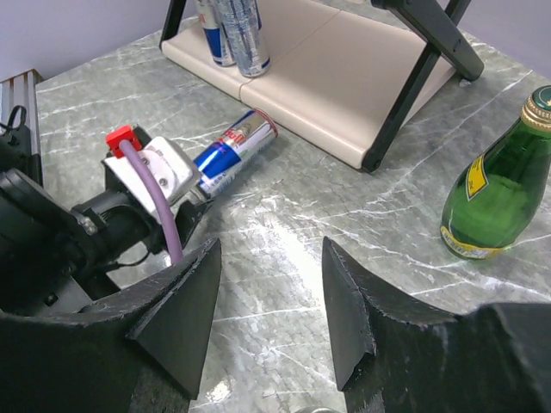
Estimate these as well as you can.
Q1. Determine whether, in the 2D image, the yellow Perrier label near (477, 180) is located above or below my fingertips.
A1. above

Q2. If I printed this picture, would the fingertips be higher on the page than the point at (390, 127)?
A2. no

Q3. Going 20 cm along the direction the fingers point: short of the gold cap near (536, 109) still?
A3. no

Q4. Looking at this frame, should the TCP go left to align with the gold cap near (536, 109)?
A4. no

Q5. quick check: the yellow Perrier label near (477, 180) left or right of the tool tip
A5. right

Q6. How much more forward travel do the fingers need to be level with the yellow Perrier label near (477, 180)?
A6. 107 mm

